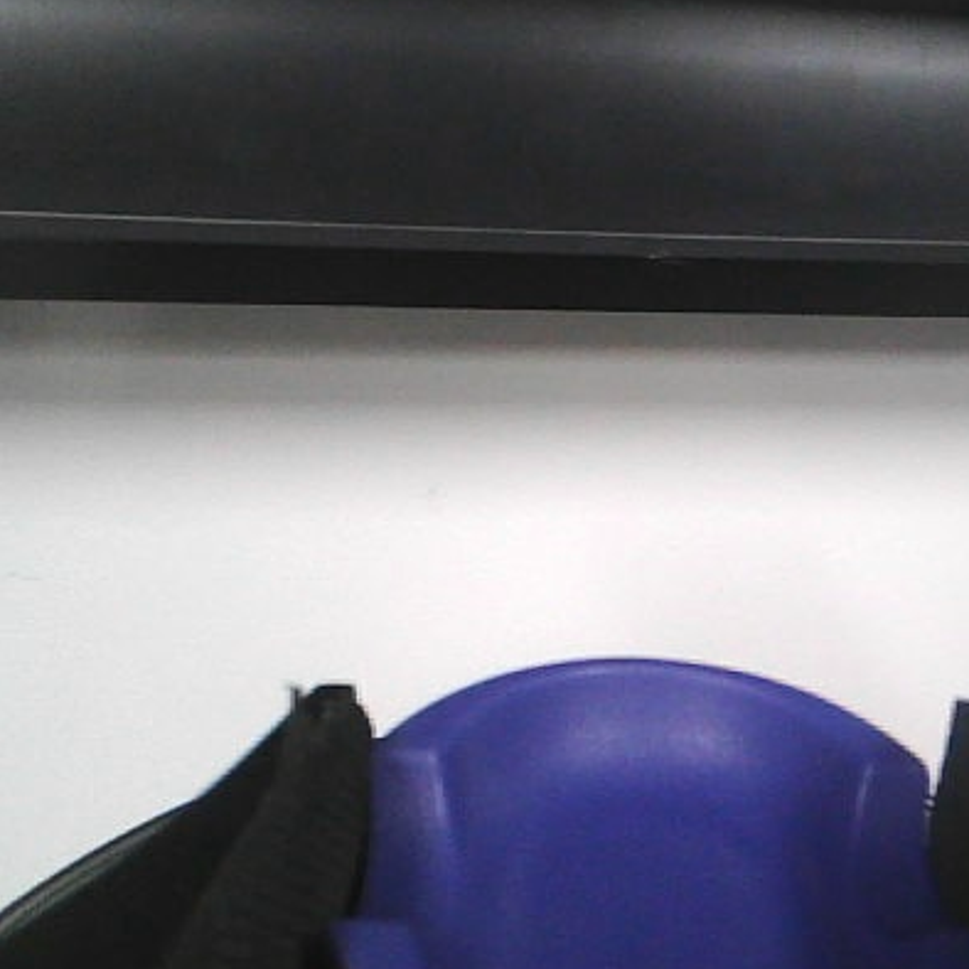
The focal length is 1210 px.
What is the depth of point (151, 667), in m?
0.41
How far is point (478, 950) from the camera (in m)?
0.11
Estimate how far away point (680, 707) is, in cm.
13.0
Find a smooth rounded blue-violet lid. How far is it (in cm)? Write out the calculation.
Location: (645, 864)
Edge pixels: (370, 865), (925, 865)
Size in the image = 925 - 370 = 555 px
Actual size ≈ 5.1 cm
Distance = focal length · actual size / size in the image = 1210 · 5.1 / 555 = 11.1 cm
